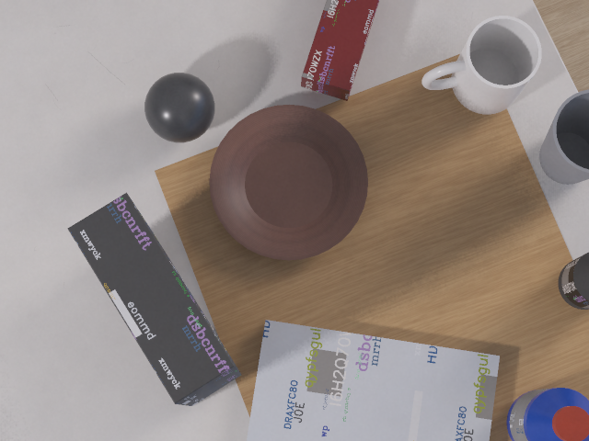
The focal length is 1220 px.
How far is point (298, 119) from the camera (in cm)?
117.1
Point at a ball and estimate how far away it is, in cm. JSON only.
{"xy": [179, 107], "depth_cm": 111.9}
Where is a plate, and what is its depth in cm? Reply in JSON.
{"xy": [288, 182], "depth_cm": 117.2}
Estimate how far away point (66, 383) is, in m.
1.142
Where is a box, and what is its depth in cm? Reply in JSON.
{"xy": [154, 301], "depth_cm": 95.3}
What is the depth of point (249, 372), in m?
1.146
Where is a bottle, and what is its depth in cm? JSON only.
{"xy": [549, 416], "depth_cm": 103.2}
